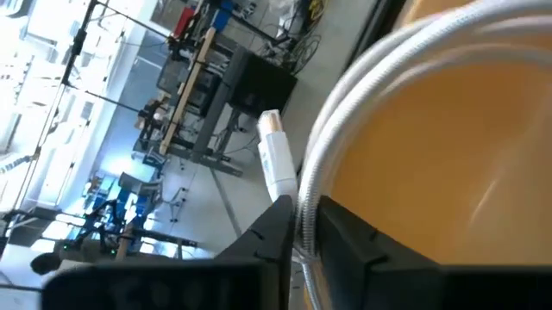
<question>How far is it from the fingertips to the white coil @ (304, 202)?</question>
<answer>1.5 centimetres</answer>
